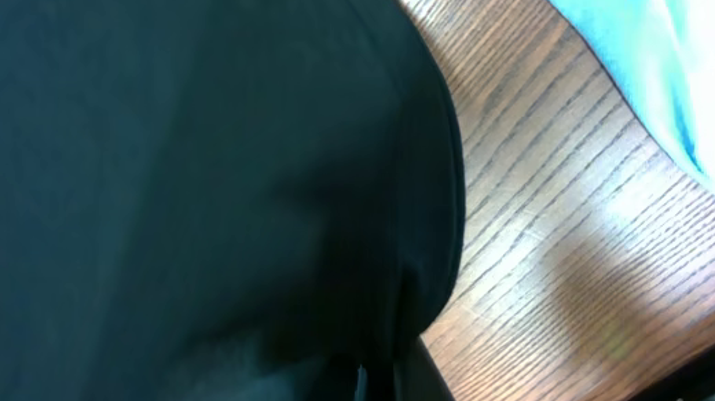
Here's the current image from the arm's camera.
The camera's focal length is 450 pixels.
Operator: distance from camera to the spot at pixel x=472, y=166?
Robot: approx. 235 mm
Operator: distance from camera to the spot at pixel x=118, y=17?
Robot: approx. 201 mm
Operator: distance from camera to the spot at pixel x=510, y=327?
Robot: approx. 272 mm
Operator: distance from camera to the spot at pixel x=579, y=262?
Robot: approx. 247 mm
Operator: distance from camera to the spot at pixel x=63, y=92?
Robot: approx. 216 mm
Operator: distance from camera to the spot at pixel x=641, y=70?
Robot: approx. 194 mm
